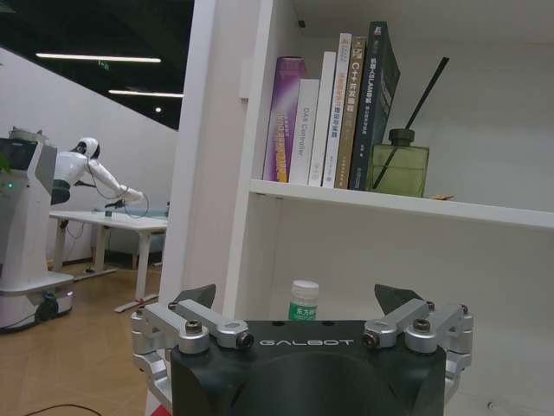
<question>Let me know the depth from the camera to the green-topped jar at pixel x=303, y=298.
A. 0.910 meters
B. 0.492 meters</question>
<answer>B.</answer>
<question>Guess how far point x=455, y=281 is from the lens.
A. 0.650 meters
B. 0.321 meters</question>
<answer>A.</answer>
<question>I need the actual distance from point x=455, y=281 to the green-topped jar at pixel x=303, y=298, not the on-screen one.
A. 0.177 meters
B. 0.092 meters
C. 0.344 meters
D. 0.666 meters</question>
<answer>C.</answer>
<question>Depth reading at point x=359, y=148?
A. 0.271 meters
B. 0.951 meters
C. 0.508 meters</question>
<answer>C.</answer>
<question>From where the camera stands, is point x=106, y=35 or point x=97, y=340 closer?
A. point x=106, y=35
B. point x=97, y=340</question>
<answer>B.</answer>
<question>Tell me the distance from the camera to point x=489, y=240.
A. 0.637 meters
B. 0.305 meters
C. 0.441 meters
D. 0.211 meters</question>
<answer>A.</answer>
